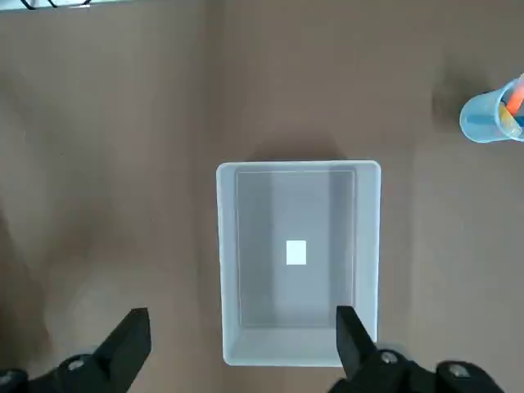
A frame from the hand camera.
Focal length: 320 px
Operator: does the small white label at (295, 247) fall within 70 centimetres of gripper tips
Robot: Yes
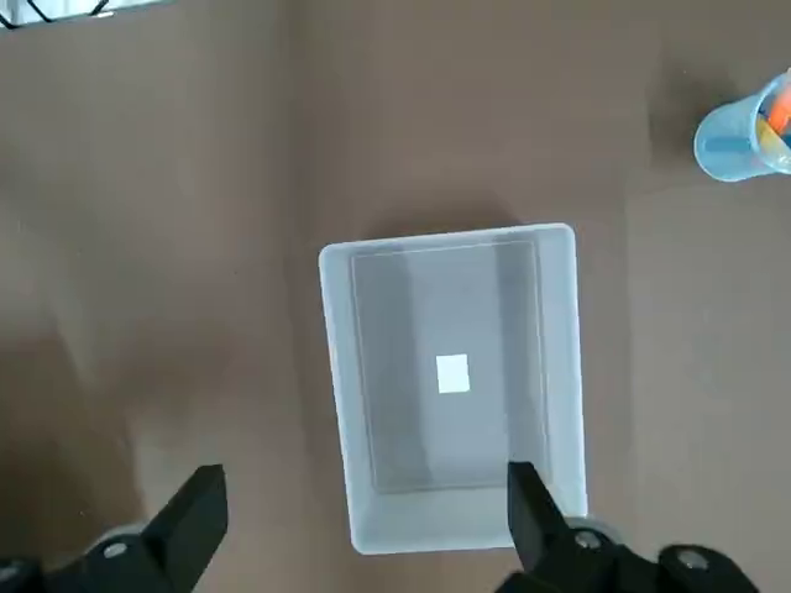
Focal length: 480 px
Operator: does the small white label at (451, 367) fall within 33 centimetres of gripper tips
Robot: No
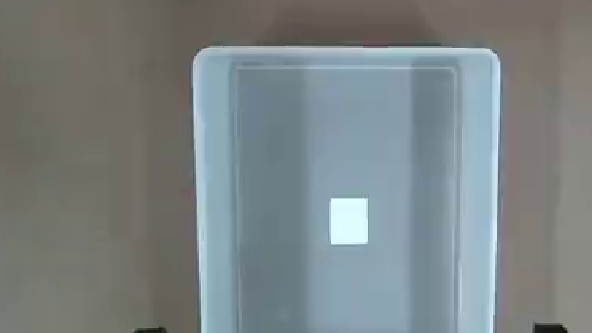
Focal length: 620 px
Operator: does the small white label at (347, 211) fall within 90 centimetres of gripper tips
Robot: Yes
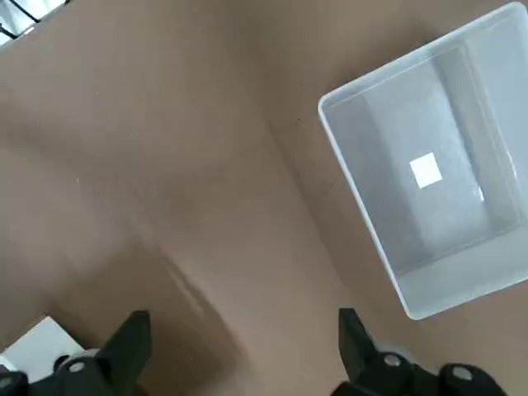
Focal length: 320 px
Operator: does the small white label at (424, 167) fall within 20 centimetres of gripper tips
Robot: No
